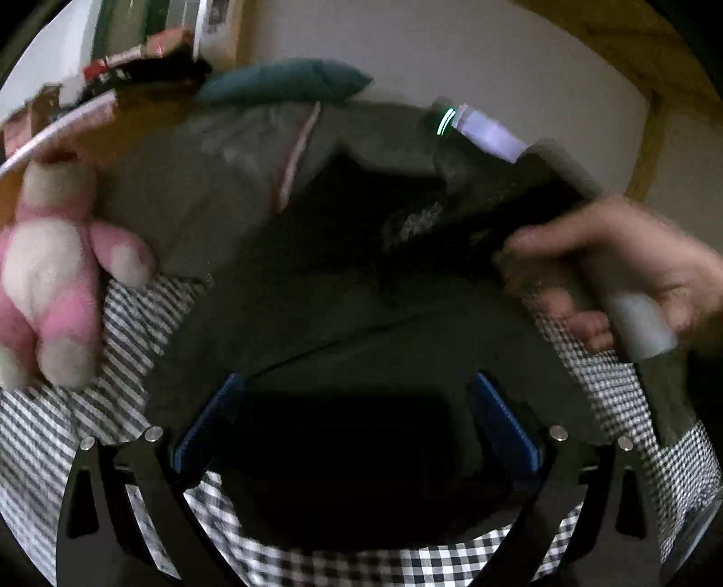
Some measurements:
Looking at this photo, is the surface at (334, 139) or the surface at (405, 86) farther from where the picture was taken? Farther: the surface at (405, 86)
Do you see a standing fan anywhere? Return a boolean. False
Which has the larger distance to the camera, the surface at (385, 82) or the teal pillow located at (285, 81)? the surface at (385, 82)
